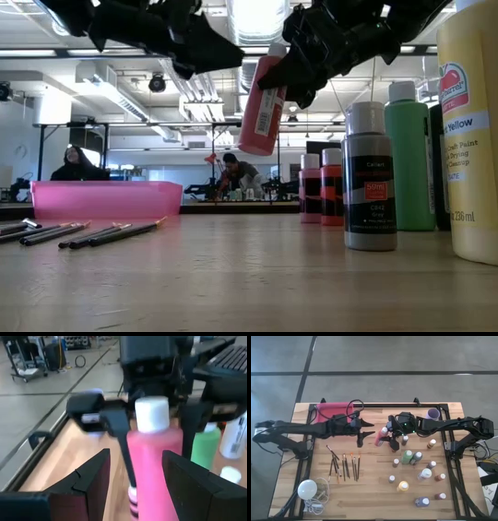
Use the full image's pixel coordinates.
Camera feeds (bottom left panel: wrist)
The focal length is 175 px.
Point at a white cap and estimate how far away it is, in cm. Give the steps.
Location: (151, 413)
Endpoints: (135, 416), (169, 412)
Size in the image = sqrt((169 - 135)^2 + (416 - 412)^2) = 34 px
Real size: about 2.7 cm
Distance = focal length * real size / size in the image = 175 * 2.7 / 34 = 13.9 cm
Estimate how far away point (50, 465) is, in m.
0.46
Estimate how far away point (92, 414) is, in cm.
19.4
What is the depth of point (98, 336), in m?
5.38
